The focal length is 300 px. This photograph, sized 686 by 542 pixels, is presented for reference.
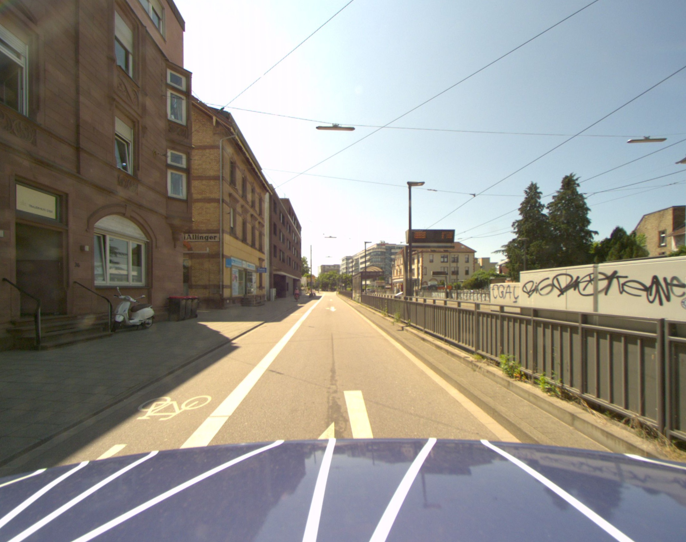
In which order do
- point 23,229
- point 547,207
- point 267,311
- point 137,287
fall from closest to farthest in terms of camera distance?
point 23,229
point 137,287
point 267,311
point 547,207

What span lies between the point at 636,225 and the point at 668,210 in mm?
5537

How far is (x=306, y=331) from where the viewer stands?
36.2ft

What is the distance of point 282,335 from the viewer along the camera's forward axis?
10.4 meters

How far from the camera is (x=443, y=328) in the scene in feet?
21.7

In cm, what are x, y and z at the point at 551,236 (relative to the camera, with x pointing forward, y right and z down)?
(4165, 2804, -452)

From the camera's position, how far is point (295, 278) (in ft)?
211

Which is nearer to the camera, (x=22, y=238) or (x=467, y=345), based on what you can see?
(x=467, y=345)

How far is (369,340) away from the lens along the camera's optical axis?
9.04 m

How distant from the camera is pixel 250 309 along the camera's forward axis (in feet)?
71.1

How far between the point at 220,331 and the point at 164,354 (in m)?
3.84

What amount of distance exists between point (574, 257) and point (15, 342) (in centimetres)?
5046

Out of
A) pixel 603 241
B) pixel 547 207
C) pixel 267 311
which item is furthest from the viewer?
pixel 547 207

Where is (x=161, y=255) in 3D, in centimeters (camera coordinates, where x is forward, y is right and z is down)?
(1240, -778, -66)

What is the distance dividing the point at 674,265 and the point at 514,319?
2744 centimetres

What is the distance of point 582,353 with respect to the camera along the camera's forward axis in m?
2.95

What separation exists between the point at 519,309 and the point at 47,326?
33.6 ft

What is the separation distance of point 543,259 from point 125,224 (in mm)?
45060

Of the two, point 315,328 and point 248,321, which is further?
point 248,321

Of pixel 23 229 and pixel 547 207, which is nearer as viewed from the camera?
pixel 23 229

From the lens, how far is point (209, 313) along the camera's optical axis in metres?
17.6

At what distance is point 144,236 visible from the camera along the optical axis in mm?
11407

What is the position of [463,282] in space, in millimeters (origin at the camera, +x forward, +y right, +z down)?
(74661, 29675, 3142)
